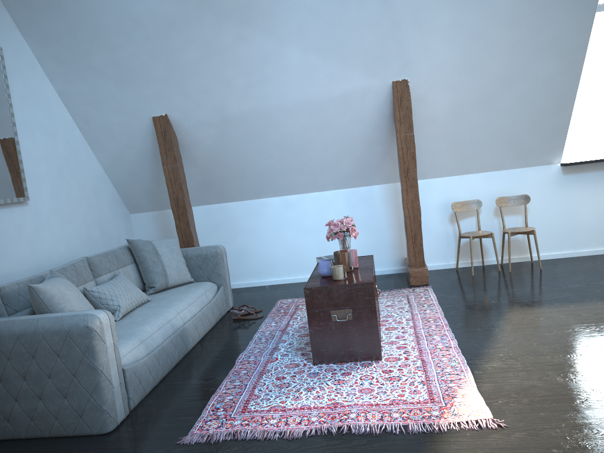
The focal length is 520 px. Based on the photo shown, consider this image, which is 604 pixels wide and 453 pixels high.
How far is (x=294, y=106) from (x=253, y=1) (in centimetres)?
101

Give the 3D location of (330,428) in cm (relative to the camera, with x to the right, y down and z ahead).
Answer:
(13, 93, 241)

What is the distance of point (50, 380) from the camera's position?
8.63 ft

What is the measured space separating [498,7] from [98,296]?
3676mm

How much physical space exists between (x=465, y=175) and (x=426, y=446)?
3.65 m

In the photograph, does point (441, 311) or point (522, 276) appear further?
point (522, 276)

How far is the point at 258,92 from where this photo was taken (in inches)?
184

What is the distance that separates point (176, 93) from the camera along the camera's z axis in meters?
4.70

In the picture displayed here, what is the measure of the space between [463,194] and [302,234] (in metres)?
1.72

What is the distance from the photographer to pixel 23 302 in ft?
9.97

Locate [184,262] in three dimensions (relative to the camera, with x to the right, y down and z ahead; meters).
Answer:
(-1.04, 0.32, 4.64)

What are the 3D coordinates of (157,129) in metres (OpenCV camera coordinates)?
(-1.36, -0.91, 4.91)

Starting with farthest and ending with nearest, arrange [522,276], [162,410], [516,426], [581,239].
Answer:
[581,239]
[522,276]
[162,410]
[516,426]

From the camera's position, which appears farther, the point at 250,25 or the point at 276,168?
the point at 276,168

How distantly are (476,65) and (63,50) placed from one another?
3.49m

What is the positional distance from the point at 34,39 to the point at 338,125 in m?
2.70

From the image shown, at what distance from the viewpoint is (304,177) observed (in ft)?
17.8

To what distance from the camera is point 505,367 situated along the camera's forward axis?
2.85 m

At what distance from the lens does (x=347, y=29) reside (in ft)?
13.8

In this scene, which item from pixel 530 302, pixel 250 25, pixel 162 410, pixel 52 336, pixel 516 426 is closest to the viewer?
pixel 516 426

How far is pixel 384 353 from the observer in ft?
10.8

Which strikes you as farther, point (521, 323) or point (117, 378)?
point (521, 323)

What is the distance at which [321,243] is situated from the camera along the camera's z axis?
5.62 meters
